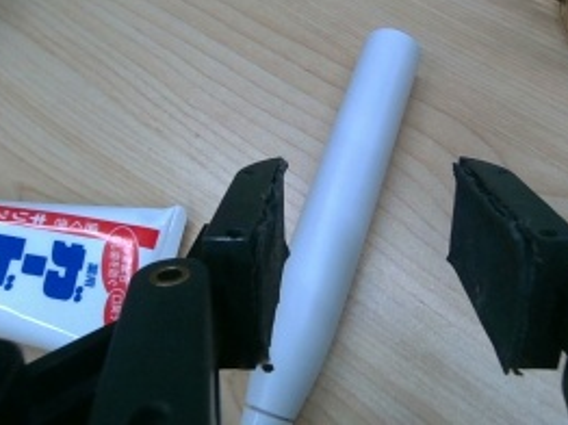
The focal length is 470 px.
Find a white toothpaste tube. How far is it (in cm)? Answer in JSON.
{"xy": [11, 269], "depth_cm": 16.2}
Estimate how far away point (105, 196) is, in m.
0.199
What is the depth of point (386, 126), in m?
0.179
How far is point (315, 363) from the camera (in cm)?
15.2
